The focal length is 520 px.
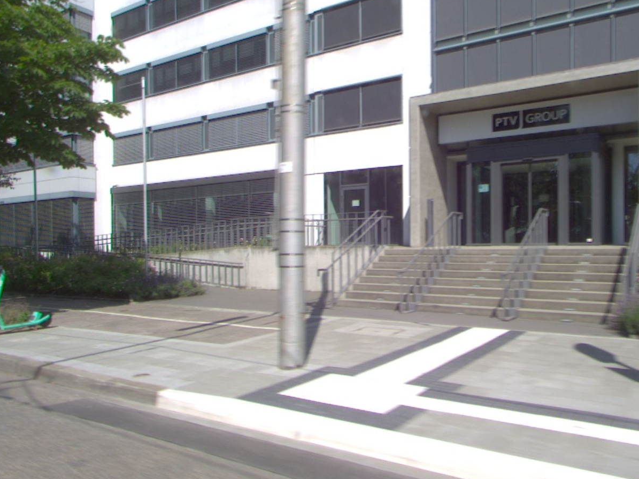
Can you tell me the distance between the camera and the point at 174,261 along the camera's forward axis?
19555mm

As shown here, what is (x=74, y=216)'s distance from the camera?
93.7ft

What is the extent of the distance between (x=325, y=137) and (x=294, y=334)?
50.1 feet

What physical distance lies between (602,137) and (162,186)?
1989 cm

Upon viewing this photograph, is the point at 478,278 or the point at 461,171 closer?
the point at 478,278

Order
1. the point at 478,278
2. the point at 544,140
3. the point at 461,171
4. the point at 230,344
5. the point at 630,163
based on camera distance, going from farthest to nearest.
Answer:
the point at 461,171 > the point at 630,163 > the point at 544,140 > the point at 478,278 > the point at 230,344

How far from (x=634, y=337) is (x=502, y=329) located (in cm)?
198

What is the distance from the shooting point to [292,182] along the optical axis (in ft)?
20.6

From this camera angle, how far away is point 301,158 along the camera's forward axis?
6315 mm

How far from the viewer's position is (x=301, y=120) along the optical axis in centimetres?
631

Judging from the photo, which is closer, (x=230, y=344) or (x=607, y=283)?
(x=230, y=344)

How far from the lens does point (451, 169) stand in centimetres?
1782

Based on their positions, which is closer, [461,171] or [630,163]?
[630,163]

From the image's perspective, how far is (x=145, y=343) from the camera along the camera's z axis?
8.38 m

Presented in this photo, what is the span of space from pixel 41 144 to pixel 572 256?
36.5 feet

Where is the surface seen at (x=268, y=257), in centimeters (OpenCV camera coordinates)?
(-155, 54, 1672)

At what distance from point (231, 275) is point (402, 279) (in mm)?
8515

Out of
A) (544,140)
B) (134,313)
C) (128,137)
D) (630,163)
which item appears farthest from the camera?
(128,137)

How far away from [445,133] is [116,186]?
19.4m

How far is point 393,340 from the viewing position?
7799 mm

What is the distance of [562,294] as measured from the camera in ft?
31.4

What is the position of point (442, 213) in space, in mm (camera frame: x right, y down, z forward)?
(3907, -801, 16344)

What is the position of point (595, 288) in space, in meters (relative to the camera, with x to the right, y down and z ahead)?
(5.24, 0.90, 9.48)
